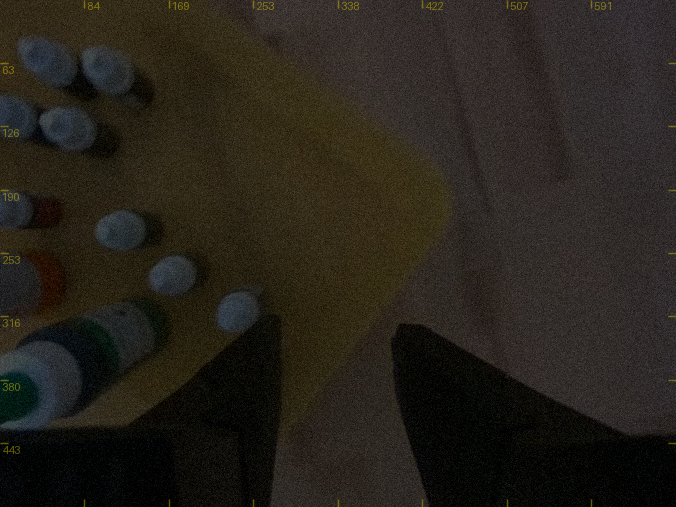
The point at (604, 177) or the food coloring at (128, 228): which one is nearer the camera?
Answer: the food coloring at (128, 228)
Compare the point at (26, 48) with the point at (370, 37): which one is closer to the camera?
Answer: the point at (26, 48)
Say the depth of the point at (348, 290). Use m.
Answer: 0.237 m
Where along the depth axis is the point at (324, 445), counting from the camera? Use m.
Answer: 0.242 m
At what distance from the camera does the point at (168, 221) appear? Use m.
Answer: 0.232 m
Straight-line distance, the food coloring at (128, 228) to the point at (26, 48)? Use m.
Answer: 0.084 m
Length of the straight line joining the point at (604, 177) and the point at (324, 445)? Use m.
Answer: 0.198 m
